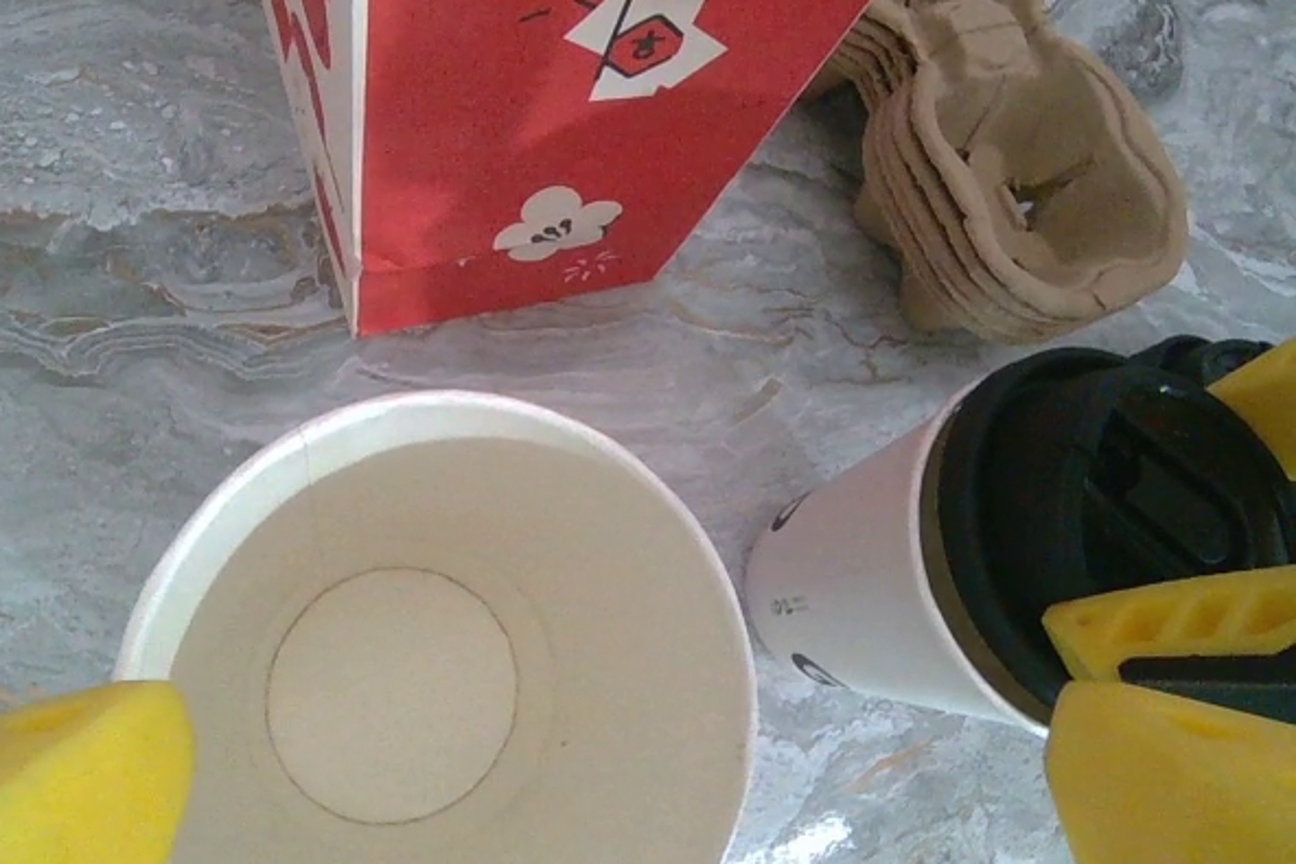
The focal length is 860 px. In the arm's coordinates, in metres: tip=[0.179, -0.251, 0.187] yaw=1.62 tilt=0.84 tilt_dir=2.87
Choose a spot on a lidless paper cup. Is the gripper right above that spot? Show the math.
Lidless paper cup: at (443, 670)
Spot straight below the gripper: (442, 722)
Error right in the picture ~ 0.000 m
Error up in the picture ~ 0.012 m
Picture right, in the arm's axes = (cos(yaw), sin(yaw)) = (cos(1.62), sin(1.62)) = (-0.049, 0.999)
Picture up, in the arm's axes = (-sin(yaw), cos(yaw)) = (-0.999, -0.049)
Move = error right * picture right + error up * picture up = 0.000 * (-0.049, 0.999) + 0.012 * (-0.999, -0.049) = (-0.012, -0.001) m
New position = tip + move = (0.179, -0.251) + (-0.012, -0.001) = (0.167, -0.252) m
Length of the move = sqrt((-0.012)**2 + (-0.001)**2) = 0.012 m
Lined up (within 0.02 m)? 0.012 < 0.02, so yes
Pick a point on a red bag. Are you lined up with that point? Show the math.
Red bag: at (552, 79)
Spot straight below the gripper: (442, 722)
Error right in the picture ~ 0.002 m
Error up in the picture ~ 0.125 m
Picture right, in the arm's axes = (cos(yaw), sin(yaw)) = (cos(1.62), sin(1.62)) = (-0.049, 0.999)
Picture up, in the arm's axes = (-sin(yaw), cos(yaw)) = (-0.999, -0.049)
Move = error right * picture right + error up * picture up = 0.002 * (-0.049, 0.999) + 0.125 * (-0.999, -0.049) = (-0.125, -0.004) m
New position = tip + move = (0.179, -0.251) + (-0.125, -0.004) = (0.054, -0.255) m
Length of the move = sqrt((-0.125)**2 + (-0.004)**2) = 0.125 m
Lined up (within 0.02 m)? 0.125 >= 0.02, so no
